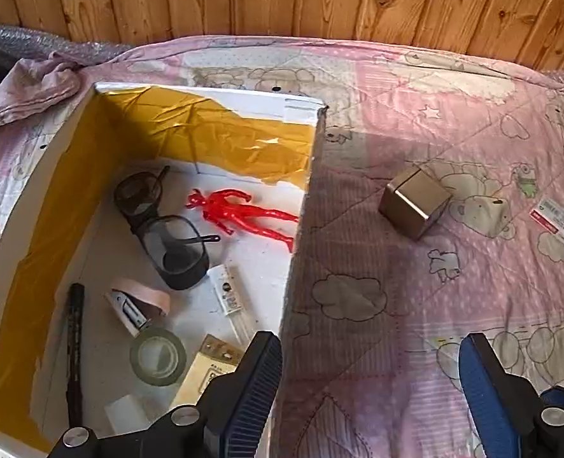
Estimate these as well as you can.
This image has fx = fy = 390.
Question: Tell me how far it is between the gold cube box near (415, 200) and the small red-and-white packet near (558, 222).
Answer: 193 mm

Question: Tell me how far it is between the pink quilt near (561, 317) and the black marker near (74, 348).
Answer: 483 mm

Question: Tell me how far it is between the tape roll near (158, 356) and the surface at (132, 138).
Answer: 220 mm

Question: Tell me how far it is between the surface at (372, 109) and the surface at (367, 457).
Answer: 403 mm

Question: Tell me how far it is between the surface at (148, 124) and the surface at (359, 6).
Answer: 341 mm

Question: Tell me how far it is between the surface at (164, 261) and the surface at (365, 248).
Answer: 192 mm

